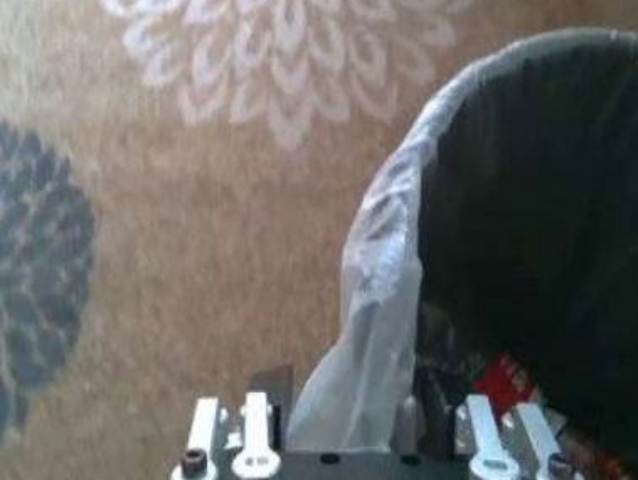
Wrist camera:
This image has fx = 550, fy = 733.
1. Pixel <132, 411> or pixel <165, 66>: which one is nearer the camera?
Pixel <132, 411>
2. What's the camera depth reading for pixel <116, 130>?
58.5 centimetres
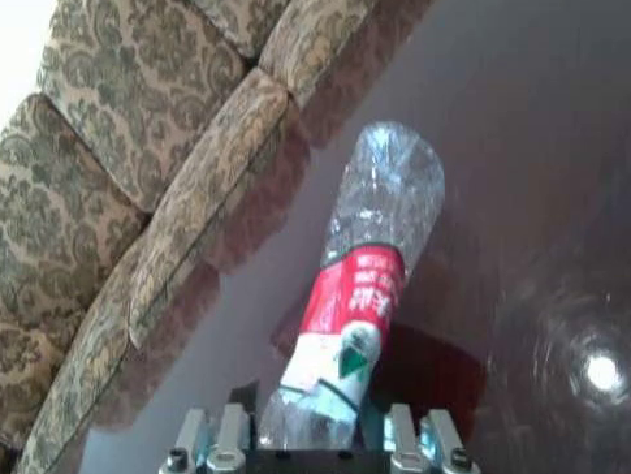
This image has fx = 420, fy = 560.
3. Pixel <173, 86> or pixel <294, 29>: which one is nearer the camera?
Pixel <294, 29>
4. What's the camera depth reading for pixel <72, 120>?
135.7 centimetres
